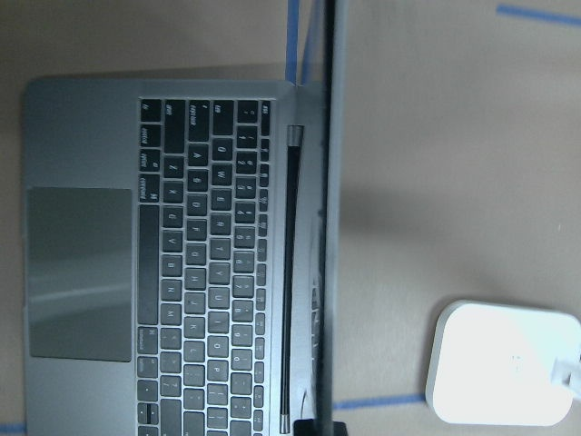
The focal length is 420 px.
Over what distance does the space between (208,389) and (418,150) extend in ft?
0.94

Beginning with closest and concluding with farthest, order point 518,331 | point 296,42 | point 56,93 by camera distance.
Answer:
1. point 56,93
2. point 296,42
3. point 518,331

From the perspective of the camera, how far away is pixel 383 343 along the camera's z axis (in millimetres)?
415

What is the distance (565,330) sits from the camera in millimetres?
443

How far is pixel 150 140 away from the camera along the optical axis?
13.47 inches

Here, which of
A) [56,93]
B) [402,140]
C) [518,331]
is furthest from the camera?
[518,331]

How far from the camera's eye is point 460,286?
0.43m

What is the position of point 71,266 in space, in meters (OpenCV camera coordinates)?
(-0.177, 0.037, 0.341)

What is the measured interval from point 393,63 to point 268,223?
0.641 ft

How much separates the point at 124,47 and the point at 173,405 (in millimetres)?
298

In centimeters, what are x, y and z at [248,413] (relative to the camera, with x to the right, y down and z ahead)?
(-3.5, 16.0, 34.9)

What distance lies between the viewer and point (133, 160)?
34.1cm

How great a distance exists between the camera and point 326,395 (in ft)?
0.42

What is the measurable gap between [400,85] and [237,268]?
22.9 centimetres

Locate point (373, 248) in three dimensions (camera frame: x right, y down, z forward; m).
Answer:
(0.079, 0.027, 0.405)

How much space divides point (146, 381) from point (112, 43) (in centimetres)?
28.0

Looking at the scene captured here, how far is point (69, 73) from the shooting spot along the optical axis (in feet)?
1.11

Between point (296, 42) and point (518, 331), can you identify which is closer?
point (296, 42)

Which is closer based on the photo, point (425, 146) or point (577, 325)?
point (425, 146)

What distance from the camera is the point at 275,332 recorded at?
13.57 inches

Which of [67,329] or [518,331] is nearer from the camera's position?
[67,329]

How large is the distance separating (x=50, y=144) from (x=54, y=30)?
0.09m

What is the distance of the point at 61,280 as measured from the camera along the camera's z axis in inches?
13.43
